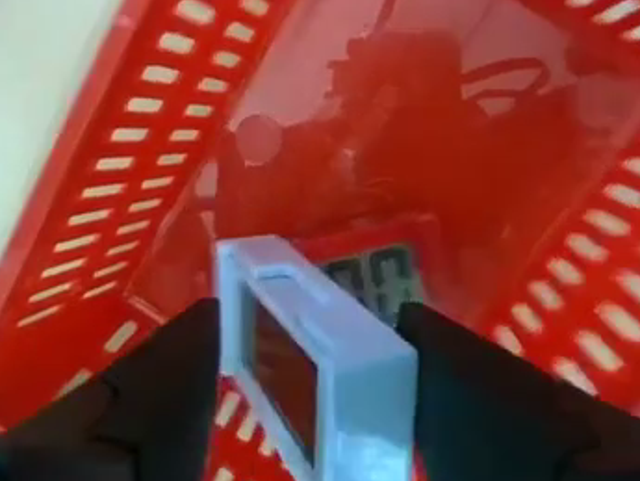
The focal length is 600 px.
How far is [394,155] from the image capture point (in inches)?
6.12

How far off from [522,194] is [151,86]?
0.09 meters

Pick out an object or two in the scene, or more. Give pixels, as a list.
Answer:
- flat white block (314,381)

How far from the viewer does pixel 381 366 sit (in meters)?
0.09

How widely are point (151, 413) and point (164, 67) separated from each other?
0.08m

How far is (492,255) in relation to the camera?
6.28 inches

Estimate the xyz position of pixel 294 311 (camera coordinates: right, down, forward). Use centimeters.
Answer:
(-0.4, 1.1, 9.7)

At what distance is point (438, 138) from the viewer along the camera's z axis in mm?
154

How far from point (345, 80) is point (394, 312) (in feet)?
0.19

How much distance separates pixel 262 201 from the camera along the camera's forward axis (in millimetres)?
161

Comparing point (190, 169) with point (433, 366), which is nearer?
point (433, 366)

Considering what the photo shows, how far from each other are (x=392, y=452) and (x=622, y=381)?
1.98 inches

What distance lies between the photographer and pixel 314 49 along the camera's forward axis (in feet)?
0.49

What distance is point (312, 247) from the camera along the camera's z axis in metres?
0.15

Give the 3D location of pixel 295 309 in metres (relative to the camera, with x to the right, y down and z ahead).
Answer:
(-0.004, 0.011, 0.098)

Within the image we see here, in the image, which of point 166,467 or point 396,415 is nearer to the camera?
point 166,467

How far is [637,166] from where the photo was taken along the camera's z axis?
5.62 inches

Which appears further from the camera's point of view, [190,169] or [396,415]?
[190,169]
